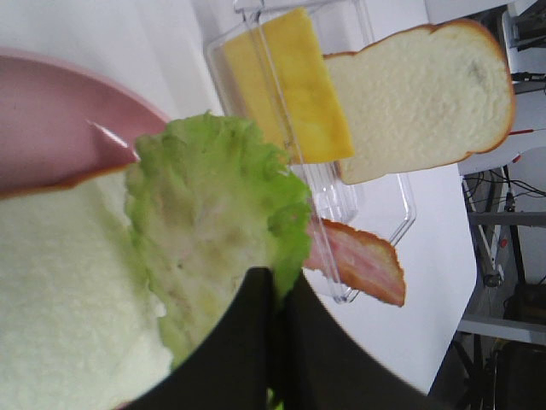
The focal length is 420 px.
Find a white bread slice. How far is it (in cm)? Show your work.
Location: (425, 94)
Edge pixels: (405, 31), (433, 165)
Apparent size = √((433 - 405)² + (165 - 31)²) = 137 px
True size ≈ 9.9 cm
Distance from the camera = focal length × true size / apparent size = 420 × 9.9 / 137 = 30.4 cm
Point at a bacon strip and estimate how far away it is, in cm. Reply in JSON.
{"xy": [368, 265], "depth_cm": 23.7}
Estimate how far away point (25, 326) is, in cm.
15.2
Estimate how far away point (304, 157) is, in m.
0.243
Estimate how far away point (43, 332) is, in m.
0.157
